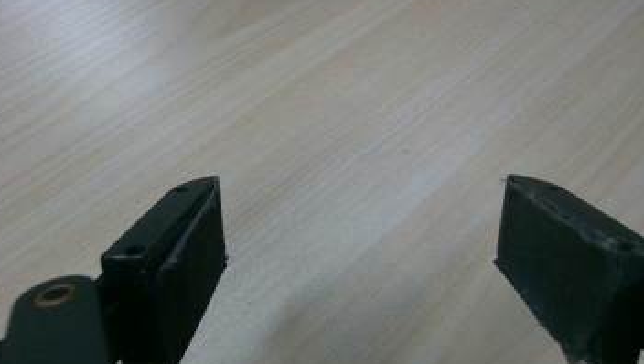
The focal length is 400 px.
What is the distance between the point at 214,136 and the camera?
175 mm

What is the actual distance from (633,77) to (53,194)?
0.840 ft

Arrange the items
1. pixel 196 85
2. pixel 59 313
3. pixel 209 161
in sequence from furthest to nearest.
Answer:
pixel 196 85
pixel 209 161
pixel 59 313

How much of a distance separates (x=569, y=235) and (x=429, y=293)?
2.67 inches

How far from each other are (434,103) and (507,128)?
32 mm

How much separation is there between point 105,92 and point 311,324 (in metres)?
0.150

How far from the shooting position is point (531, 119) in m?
0.166

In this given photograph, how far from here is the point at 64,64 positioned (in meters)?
0.206

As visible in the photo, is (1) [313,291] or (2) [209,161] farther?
(2) [209,161]

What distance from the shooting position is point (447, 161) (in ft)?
0.521

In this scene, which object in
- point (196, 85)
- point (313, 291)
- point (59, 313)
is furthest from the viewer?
point (196, 85)

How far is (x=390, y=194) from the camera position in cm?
15.4

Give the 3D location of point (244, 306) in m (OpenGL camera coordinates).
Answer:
(-0.026, -0.042, -0.137)

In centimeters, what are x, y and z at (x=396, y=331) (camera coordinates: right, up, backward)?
(2.4, -4.8, -12.9)

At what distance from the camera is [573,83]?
0.173 metres

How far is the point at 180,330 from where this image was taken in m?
0.076

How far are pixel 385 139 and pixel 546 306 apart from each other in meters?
0.098

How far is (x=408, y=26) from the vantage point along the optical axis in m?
0.200

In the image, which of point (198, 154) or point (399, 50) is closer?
point (198, 154)

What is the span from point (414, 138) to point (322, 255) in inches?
2.48

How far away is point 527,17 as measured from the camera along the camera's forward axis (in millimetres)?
196

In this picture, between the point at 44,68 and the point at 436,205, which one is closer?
the point at 436,205

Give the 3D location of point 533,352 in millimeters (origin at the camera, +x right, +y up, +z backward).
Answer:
(65, -53, -122)
